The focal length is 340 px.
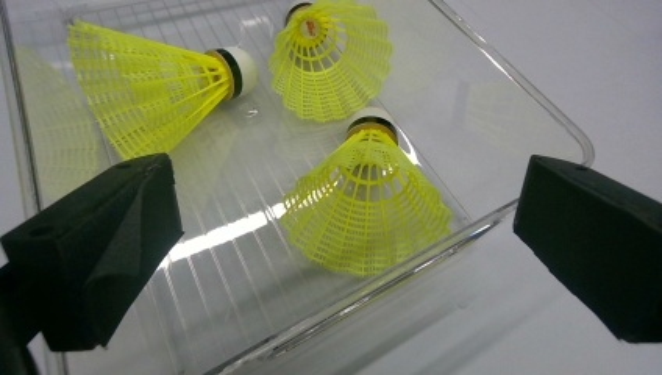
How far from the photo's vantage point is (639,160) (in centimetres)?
21.5

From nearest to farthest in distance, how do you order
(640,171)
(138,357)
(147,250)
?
(147,250) < (138,357) < (640,171)

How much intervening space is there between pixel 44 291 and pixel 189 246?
10.3 cm

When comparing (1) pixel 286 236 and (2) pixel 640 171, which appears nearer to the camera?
(1) pixel 286 236

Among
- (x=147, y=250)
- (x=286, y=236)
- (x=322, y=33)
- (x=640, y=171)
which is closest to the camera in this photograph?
(x=147, y=250)

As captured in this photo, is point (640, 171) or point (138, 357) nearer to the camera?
point (138, 357)

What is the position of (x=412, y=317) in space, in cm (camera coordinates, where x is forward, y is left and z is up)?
(15.0, -3.7, -5.8)

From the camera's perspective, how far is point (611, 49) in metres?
0.27

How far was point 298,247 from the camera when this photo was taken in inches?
6.28

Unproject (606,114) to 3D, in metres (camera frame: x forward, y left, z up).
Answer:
(0.233, -0.193, 0.050)

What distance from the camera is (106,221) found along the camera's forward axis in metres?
0.06

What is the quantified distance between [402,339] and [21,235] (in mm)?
136

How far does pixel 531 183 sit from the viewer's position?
8.3cm

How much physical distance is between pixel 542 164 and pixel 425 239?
0.09 meters

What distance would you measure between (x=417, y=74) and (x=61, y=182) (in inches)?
8.41

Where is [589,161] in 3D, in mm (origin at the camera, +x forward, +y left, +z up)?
(205, -159, 15)

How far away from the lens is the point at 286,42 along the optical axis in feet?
0.58

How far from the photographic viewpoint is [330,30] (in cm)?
19.1

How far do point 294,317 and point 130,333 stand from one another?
6.5 centimetres

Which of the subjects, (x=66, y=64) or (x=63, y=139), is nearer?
(x=63, y=139)

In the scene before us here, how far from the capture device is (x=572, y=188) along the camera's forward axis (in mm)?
72

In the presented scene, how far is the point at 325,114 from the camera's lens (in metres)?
0.19

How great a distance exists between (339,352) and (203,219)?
86 mm
